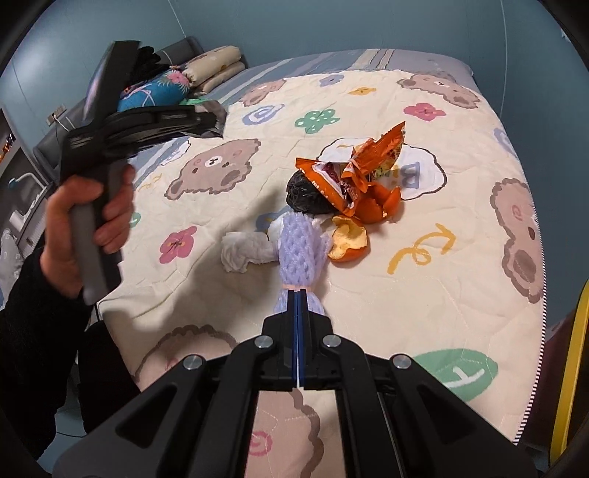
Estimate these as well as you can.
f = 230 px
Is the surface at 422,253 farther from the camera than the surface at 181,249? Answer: no
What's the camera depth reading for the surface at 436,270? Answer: The camera is 0.186 m from the surface at 436,270.
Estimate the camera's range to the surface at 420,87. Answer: Depth: 0.394 m.
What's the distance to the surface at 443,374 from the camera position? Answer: 0.129 m.
